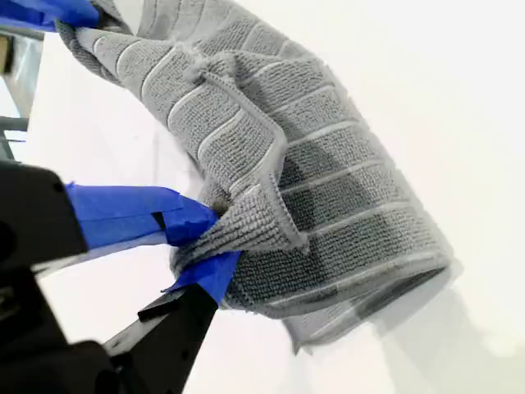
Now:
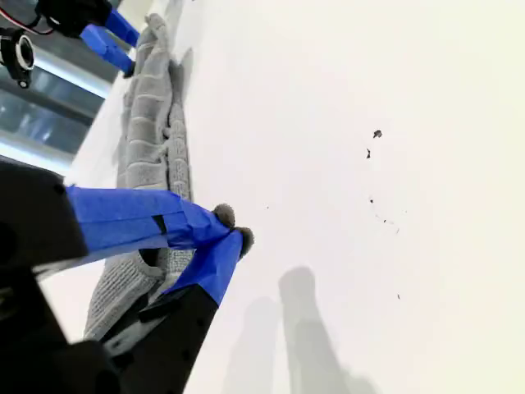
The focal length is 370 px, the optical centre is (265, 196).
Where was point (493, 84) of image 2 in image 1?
out of view
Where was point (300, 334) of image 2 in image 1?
[495, 351]
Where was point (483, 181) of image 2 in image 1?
out of view
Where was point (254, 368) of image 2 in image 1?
[447, 384]
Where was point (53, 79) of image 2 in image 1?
out of view
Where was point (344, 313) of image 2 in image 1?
out of view
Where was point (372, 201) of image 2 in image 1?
out of view
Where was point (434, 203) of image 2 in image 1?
out of view
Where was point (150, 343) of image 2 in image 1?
on the gripper
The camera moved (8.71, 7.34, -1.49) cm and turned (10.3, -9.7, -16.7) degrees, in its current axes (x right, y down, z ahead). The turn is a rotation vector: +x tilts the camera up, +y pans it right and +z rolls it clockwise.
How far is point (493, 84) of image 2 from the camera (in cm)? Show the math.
Same point in image 1: out of view, so can't triangulate
Depth ≈ 12.0 cm
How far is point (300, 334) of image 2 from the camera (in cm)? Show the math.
Same point in image 1: (495, 351)
Lens distortion: small
Without the rotation = (495, 351) rotated by (-10.3, 9.7, 16.7) degrees = (547, 554)
Shift in x = 547 − 300 = 247 px
Pixels from centre = 547 − 265 = 282 px
Depth = (focal length × move right − pixels from centre × move ahead) ÷ shift = (370 × 8.71 − 282 × (-1.49)) ÷ 247 = (3222.7 − (-420.18)) ÷ 247 = 3642.88 ÷ 247 = 14.7 cm
